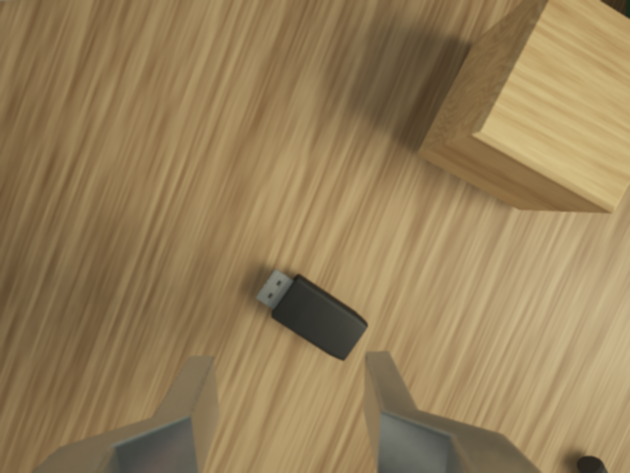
The block at [542, 109] is positioned to the gripper's right.
Moving straight along its axis, the tool tip reaches the level of the block at [542, 109] after 0.016 m.
Lining up the fingers on the plug at [313, 313] means moving them 0.008 m to the right and 0.003 m up.
The distance from the fingertips to the point at [440, 381] is 0.085 m.
I need to move sideways to line up with the point at [615, 429], and the move is 0.148 m to the right.
Along where the gripper points, the separation between its tips and the plug at [313, 313] is 0.039 m.
